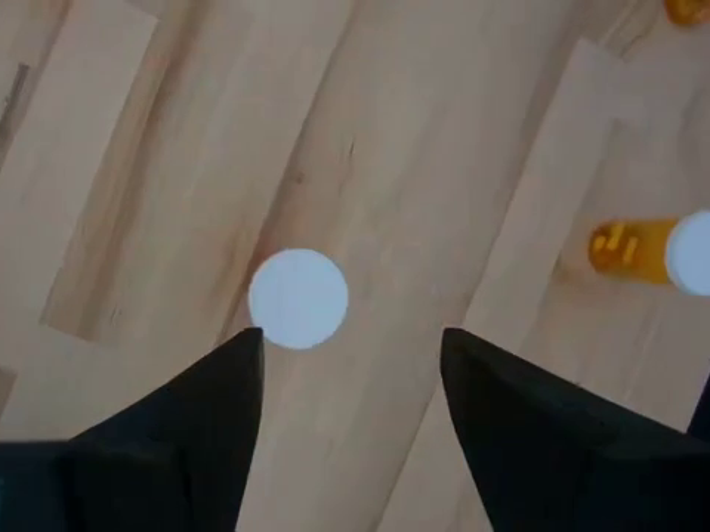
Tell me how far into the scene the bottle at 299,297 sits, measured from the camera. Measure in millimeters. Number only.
212
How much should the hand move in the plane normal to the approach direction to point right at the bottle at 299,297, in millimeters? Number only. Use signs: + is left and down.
(17, 28)
